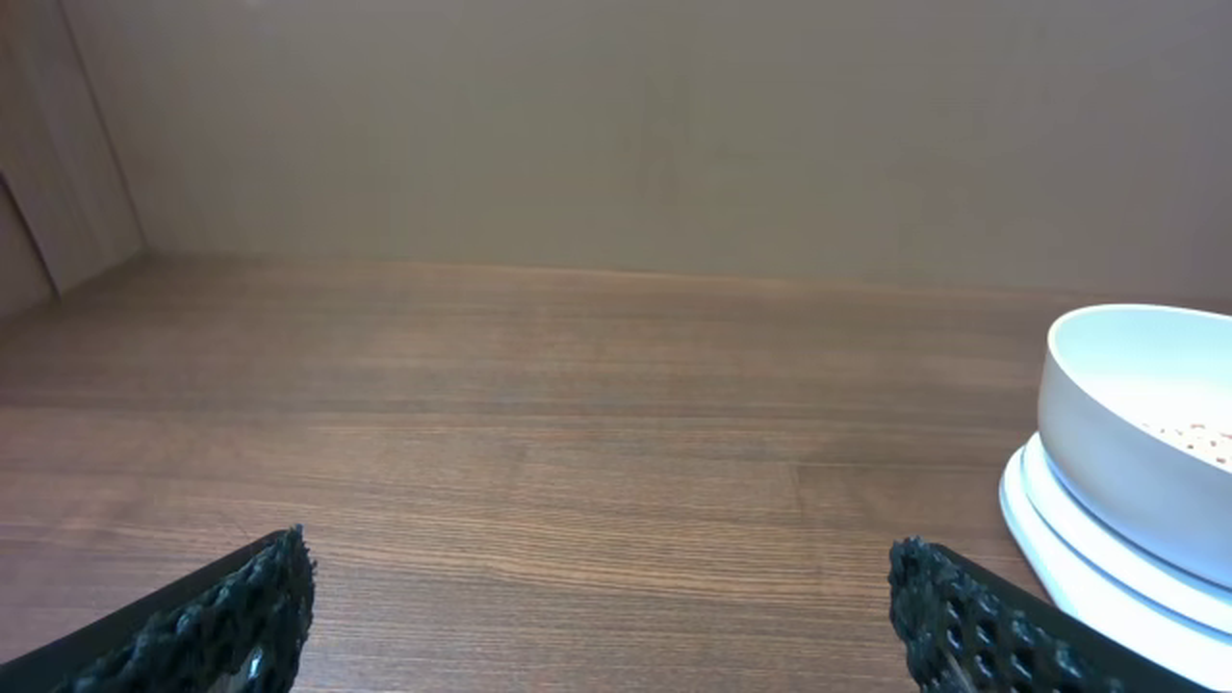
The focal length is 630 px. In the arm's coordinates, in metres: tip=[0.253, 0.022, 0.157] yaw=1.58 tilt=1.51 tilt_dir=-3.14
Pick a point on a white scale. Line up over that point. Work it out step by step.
White scale: at (1136, 597)
Spot straight below the gripper: below the picture
Error right in the picture ~ 0.226 m
Error up in the picture ~ 0.111 m
Picture right, in the arm's axes = (cos(yaw), sin(yaw)) = (cos(1.58), sin(1.58)) = (-0.009, 1.000)
Picture up, in the arm's axes = (-sin(yaw), cos(yaw)) = (-1.000, -0.009)
Move = error right * picture right + error up * picture up = 0.226 * (-0.009, 1.000) + 0.111 * (-1.000, -0.009) = (-0.113, 0.225) m
Target = tip + move = (0.253, 0.022) + (-0.113, 0.225) = (0.140, 0.247) m
Length of the move = sqrt((-0.113)**2 + 0.225**2) = 0.252 m
Lined up already (within 0.02 m)? 0.252 >= 0.02, so no
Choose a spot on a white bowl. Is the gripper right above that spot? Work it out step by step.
White bowl: at (1140, 357)
Spot straight below the gripper: below the picture
Error right in the picture ~ 0.292 m
Error up in the picture ~ 0.229 m
Picture right, in the arm's axes = (cos(yaw), sin(yaw)) = (cos(1.58), sin(1.58)) = (-0.009, 1.000)
Picture up, in the arm's axes = (-sin(yaw), cos(yaw)) = (-1.000, -0.009)
Move = error right * picture right + error up * picture up = 0.292 * (-0.009, 1.000) + 0.229 * (-1.000, -0.009) = (-0.232, 0.290) m
Target = tip + move = (0.253, 0.022) + (-0.232, 0.290) = (0.021, 0.312) m
Length of the move = sqrt((-0.232)**2 + 0.290**2) = 0.371 m
Lined up (within 0.02 m)? 0.371 >= 0.02, so no
